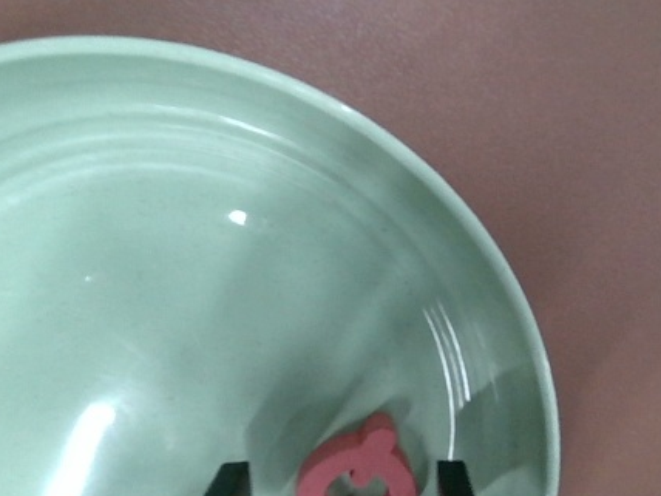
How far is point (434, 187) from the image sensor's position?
0.123m

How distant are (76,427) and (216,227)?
2.62 inches

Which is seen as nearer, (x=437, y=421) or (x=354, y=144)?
(x=354, y=144)

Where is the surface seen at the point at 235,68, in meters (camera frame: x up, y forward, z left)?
(0.035, 0.120, 0.018)

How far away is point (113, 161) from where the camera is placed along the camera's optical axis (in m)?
0.146

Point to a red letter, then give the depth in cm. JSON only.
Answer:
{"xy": [355, 489], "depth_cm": 16.2}

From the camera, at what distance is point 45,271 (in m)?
0.154

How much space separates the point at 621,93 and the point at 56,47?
128 mm

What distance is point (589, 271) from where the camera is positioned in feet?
0.502

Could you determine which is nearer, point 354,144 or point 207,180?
point 354,144

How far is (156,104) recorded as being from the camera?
0.135m

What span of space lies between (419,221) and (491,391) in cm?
4.7

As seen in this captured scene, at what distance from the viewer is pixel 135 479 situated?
16.4 cm

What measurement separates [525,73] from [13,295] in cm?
13.9

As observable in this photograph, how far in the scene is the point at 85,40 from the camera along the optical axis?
0.395ft

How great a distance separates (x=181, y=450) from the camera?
162mm

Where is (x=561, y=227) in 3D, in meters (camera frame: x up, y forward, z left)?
(0.005, 0.151, -0.060)

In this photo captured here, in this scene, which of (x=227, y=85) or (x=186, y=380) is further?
(x=186, y=380)
